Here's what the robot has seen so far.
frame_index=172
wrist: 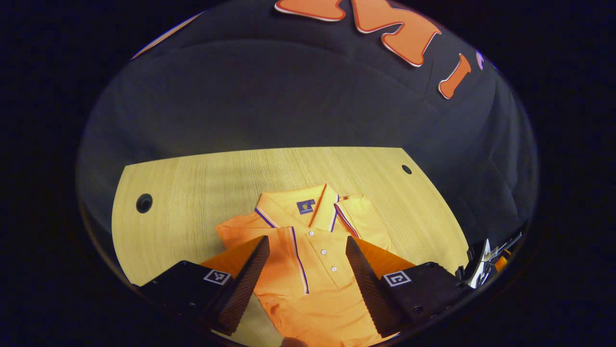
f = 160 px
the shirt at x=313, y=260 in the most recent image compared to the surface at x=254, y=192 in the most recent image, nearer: shirt at x=313, y=260 in the most recent image
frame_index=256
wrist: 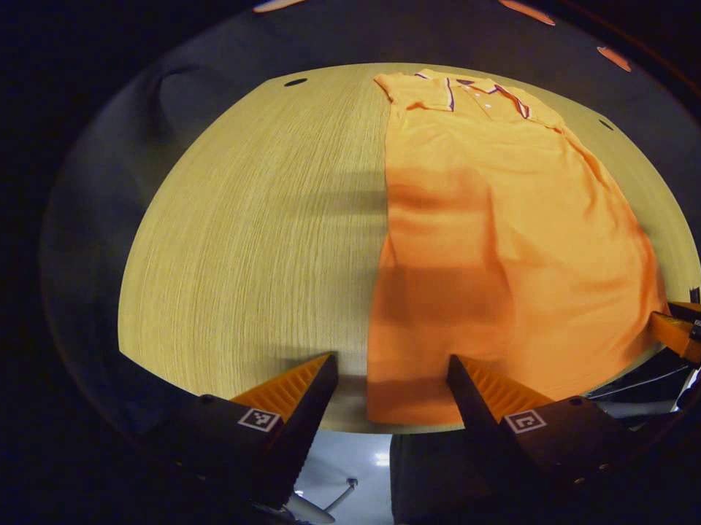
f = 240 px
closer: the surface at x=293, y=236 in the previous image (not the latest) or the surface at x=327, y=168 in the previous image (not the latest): surface at x=293, y=236 in the previous image (not the latest)
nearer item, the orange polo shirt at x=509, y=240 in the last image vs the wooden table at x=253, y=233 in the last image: orange polo shirt
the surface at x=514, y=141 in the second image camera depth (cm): 19.0
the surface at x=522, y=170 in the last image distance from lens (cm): 17.0
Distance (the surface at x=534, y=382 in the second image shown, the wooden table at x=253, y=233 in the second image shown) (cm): 27.1
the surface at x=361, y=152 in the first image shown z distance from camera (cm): 50.2
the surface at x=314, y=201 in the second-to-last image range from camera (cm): 32.3
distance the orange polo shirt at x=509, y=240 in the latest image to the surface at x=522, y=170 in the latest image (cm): 10.2
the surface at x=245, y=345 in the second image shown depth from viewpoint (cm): 16.5
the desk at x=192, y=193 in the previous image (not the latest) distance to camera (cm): 25.9
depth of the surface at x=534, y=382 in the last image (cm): 10.6
